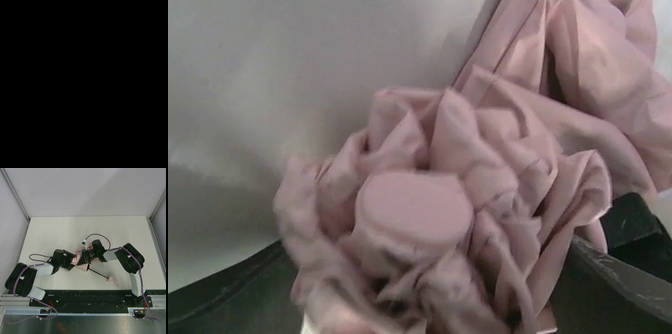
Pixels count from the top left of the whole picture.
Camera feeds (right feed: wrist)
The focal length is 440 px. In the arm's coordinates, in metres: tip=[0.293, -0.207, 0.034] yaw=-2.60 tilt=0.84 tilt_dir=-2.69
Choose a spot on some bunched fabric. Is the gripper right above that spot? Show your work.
Bunched fabric: at (439, 248)
Going straight down, the gripper lands at: (366, 185)
Offset right in the image ≈ -0.020 m, ignoring height (the point only appears right of the landing spot because of the viewpoint)
Offset up in the image ≈ 0.047 m, ignoring height (the point only appears below the landing spot because of the viewpoint)
Image right, in the arm's axes = (cos(yaw), sin(yaw)) = (cos(-2.60), sin(-2.60)) = (-0.857, -0.516)
Image up, in the arm's axes = (-sin(yaw), cos(yaw)) = (0.516, -0.857)
Move = offset right × image right + offset up × image up = -0.020 × (-0.857, -0.516) + 0.047 × (0.516, -0.857) = (0.041, -0.030) m
Target = tip + move = (0.293, -0.207) + (0.041, -0.030) = (0.334, -0.237) m
Length of the move = √(0.041² + (-0.030)²) = 0.051 m
Lined up (within 0.02 m)? 0.051 ≥ 0.02, so no
